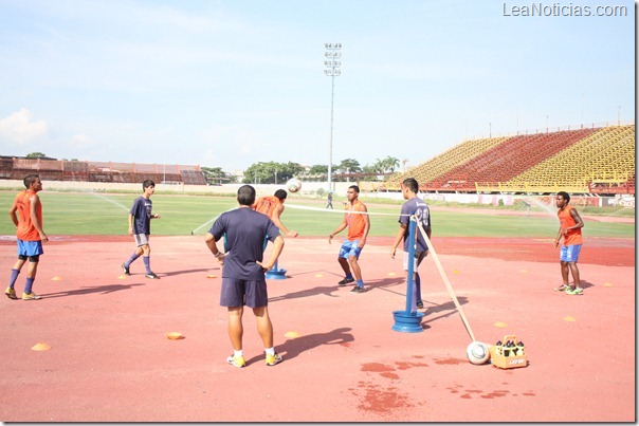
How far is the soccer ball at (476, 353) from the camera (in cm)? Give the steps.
Edge pixels: (465, 353), (490, 353)
Actual size ≈ 27.0 cm
Size in pixels = 490 − 465 = 25 px
Focal length ≈ 590 px
Distance from the camera = focal length × actual size ÷ size in pixels = 590 × 27.0 ÷ 25 = 637.2 cm
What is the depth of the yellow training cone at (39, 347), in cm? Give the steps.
Edge pixels: (30, 348), (50, 346)
Actual size ≈ 22.9 cm
Size in pixels = √((50 − 30)² + (348 − 346)²) = 20 px
Distance from the camera = focal length × actual size ÷ size in pixels = 590 × 22.9 ÷ 20 = 675.5 cm
